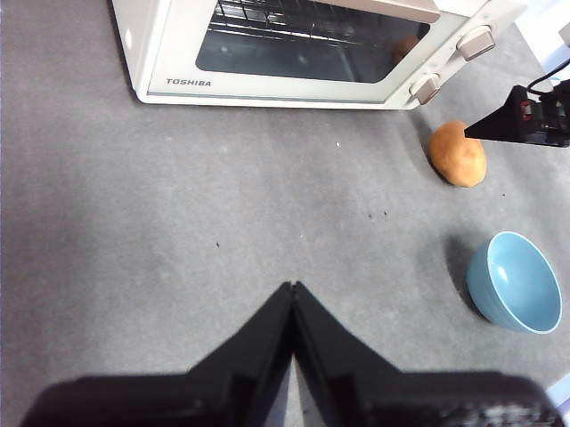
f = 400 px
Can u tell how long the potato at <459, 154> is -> 9.3 cm
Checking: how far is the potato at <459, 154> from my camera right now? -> 52.8 cm
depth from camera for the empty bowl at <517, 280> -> 51.3 cm
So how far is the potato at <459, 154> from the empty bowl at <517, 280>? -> 17.6 cm
